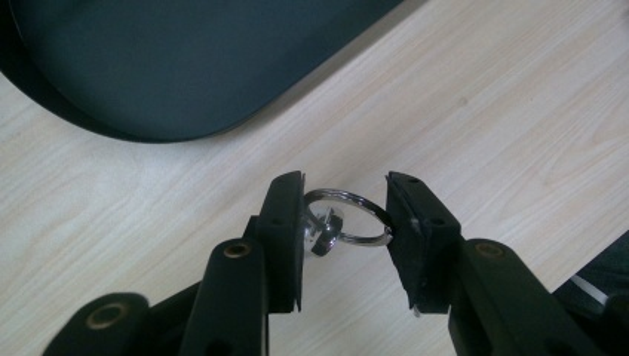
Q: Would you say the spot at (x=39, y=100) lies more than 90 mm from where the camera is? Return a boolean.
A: True
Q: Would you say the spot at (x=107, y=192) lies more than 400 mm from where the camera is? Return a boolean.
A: False
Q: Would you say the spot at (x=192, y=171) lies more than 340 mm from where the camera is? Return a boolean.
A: False
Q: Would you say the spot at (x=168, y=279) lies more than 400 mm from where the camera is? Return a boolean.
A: False
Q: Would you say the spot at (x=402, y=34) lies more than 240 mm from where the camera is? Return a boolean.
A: False
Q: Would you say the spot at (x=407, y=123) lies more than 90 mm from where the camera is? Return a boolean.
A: True
